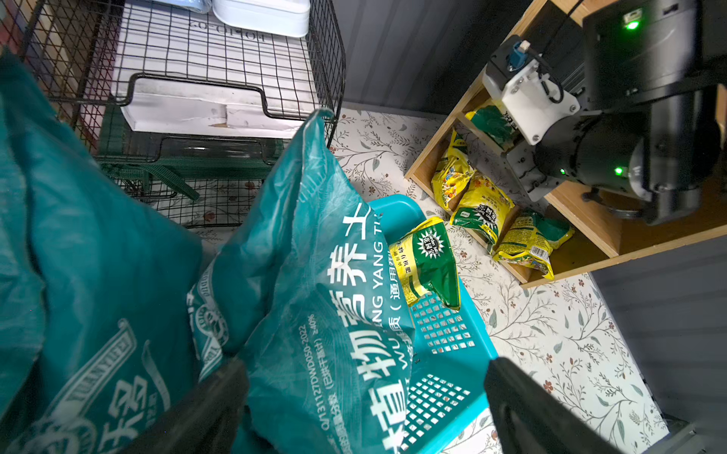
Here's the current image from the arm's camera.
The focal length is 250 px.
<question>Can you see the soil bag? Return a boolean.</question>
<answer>True</answer>
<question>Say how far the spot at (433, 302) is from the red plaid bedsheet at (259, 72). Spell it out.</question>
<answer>No red plaid bedsheet visible</answer>
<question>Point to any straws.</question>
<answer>No straws in view</answer>
